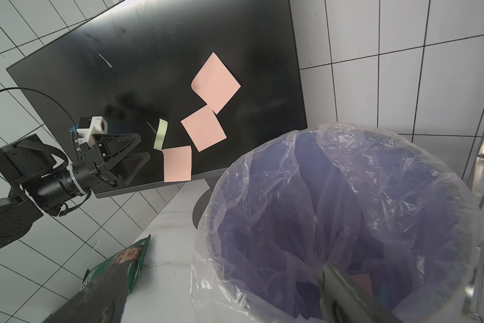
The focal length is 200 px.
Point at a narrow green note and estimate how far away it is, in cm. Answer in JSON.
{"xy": [161, 134], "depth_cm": 47.0}
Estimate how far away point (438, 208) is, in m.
0.180
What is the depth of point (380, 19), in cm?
33.2
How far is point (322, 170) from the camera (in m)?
0.319
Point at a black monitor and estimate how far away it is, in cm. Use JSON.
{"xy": [162, 57], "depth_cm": 38.5}
